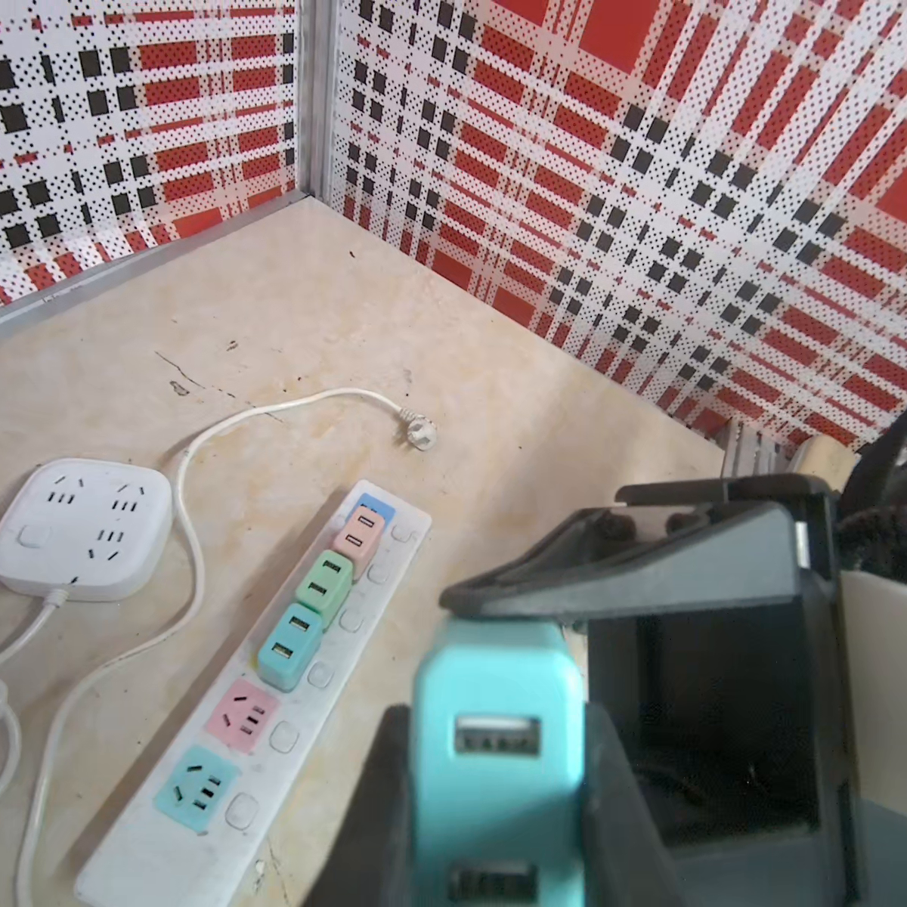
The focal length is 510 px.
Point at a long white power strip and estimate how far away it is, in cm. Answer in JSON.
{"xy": [166, 861], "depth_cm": 28.6}
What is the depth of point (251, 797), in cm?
31.4
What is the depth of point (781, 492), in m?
0.136
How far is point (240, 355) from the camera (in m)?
0.550
